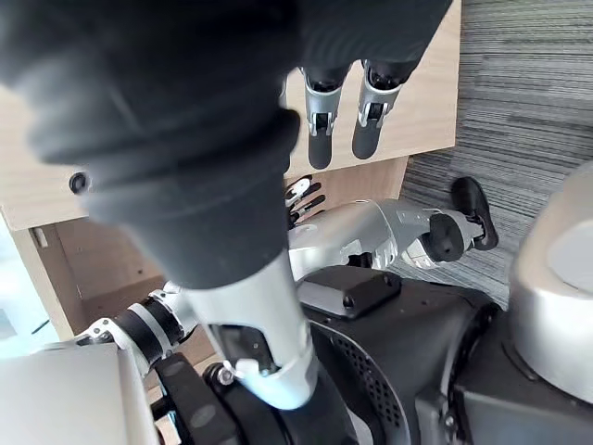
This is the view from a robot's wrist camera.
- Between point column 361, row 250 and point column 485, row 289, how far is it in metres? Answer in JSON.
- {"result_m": 0.628}
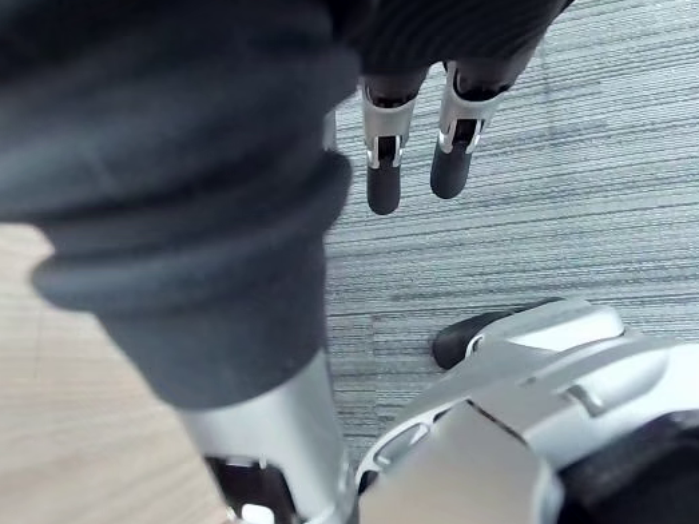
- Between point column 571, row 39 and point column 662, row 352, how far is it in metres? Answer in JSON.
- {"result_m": 0.677}
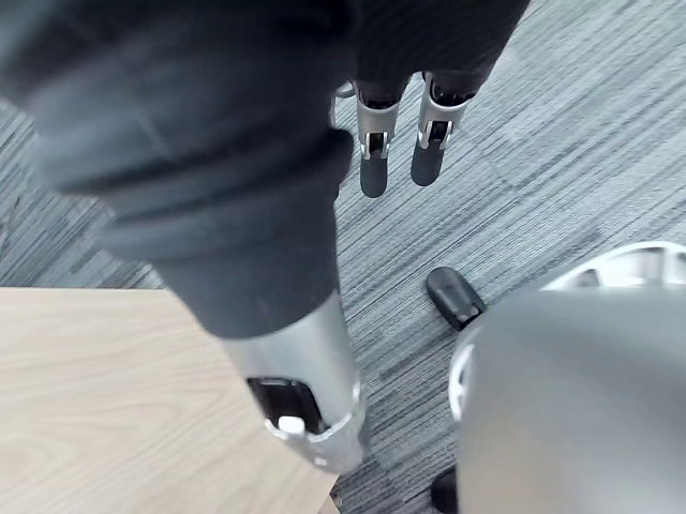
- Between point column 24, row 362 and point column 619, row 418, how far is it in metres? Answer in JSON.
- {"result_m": 0.451}
